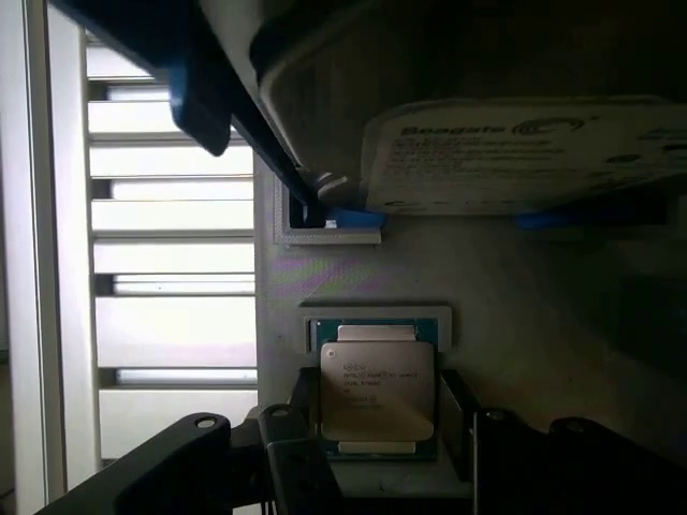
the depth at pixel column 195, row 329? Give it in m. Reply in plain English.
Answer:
Pixel column 195, row 329 sits 0.177 m from the camera.
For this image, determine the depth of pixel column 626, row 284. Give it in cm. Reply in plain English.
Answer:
The camera is separated from pixel column 626, row 284 by 16.2 cm.
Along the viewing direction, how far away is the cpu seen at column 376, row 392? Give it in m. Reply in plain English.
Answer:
The camera sees the cpu seen at column 376, row 392 at a depth of 0.147 m.
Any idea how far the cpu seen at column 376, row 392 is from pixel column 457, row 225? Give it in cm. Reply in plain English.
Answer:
The actual distance between the cpu seen at column 376, row 392 and pixel column 457, row 225 is close to 7.1 cm.
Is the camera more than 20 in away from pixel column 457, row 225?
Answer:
no
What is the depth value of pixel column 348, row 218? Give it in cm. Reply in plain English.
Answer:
Pixel column 348, row 218 is at a depth of 15.8 cm.
